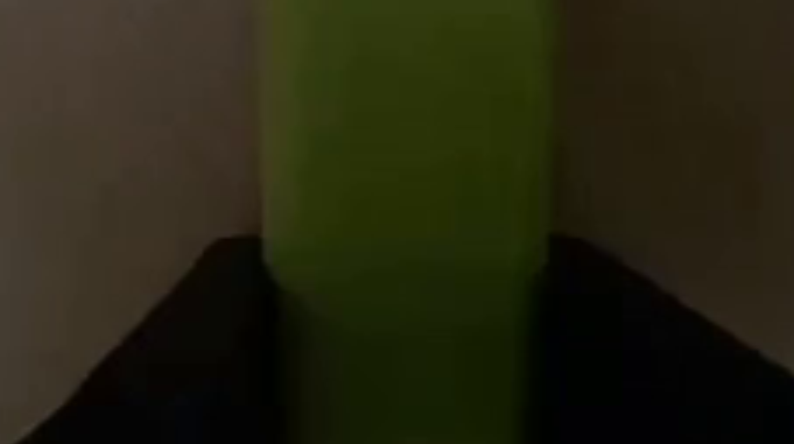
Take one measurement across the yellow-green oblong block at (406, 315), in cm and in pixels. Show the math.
Physical size ~ 2.0 cm
Edge pixels: (279, 311), (531, 320)
Apparent size = sqrt((531 - 279)**2 + (320 - 311)**2) = 252 px
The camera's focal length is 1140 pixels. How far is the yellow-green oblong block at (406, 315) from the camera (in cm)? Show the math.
Distance = focal length * physical size / apparent size = 1140 * 2.0 / 252 = 9.0 cm
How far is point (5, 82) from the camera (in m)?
0.113
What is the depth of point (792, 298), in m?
0.107
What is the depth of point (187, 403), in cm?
7.1
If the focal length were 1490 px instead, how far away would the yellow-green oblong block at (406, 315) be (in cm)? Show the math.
Distance = focal length * physical size / apparent size = 1490 * 2.0 / 252 = 11.8 cm
